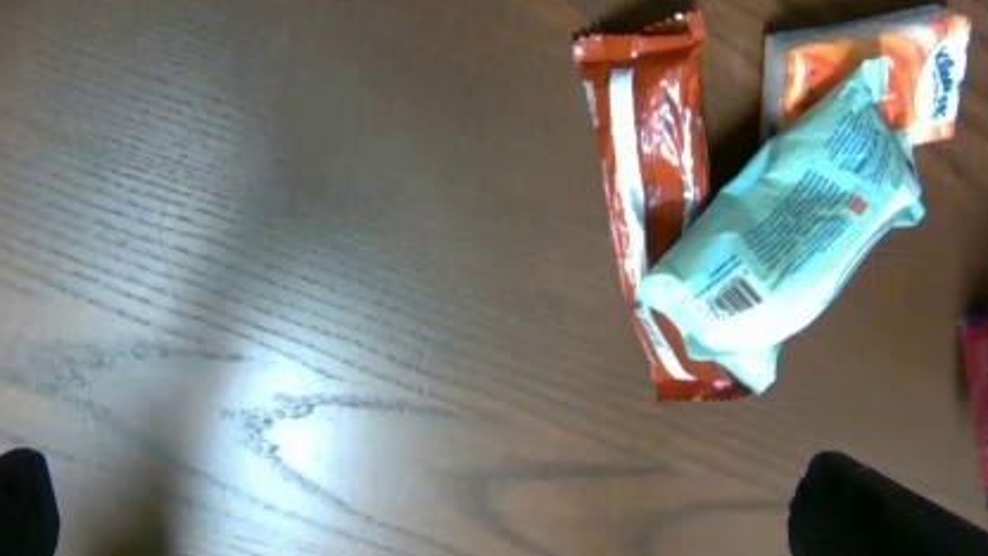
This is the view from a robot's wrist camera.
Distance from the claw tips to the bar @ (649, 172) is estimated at 9.7 in.
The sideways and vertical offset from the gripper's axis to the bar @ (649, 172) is 3.7 in to the right and 1.9 in down.
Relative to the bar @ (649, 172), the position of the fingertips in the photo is lower.
